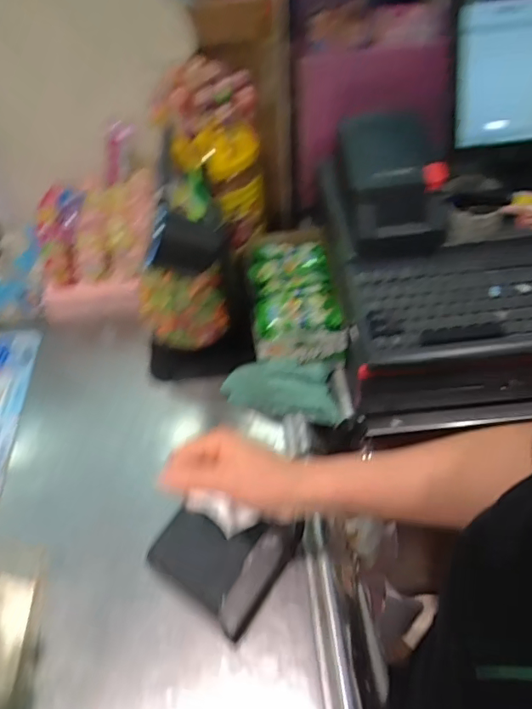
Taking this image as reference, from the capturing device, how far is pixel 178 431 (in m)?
0.79

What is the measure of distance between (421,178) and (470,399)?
0.978 ft

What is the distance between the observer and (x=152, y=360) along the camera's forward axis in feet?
2.57

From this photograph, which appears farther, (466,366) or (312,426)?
(312,426)

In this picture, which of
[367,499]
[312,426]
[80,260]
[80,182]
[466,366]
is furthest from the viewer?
[80,182]

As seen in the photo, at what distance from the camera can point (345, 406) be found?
0.71 meters

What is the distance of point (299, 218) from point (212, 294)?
36.0 cm

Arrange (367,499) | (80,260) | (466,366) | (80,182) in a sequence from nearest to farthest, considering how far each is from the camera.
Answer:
(367,499) < (466,366) < (80,260) < (80,182)

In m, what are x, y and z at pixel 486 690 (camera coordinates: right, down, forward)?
(0.104, 0.159, 0.249)

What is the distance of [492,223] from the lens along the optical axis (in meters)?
0.67

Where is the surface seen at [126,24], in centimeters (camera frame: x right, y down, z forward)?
(-19.7, -46.5, 74.1)

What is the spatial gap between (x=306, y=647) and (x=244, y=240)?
56.9 cm

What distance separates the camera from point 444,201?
68.3 cm

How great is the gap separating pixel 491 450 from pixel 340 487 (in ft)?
0.42

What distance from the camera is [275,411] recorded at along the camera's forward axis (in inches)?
28.23

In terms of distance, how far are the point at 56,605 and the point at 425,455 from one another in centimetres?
43.6

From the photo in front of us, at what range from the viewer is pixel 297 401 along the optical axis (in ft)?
2.33

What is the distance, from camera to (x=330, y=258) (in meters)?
0.84

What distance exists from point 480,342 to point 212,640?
457 millimetres

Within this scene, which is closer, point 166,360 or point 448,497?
point 448,497

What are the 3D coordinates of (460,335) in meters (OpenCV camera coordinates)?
(0.235, -0.023, 0.635)

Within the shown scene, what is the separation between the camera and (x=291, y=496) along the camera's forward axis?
41.4cm

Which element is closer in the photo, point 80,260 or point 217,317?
point 217,317
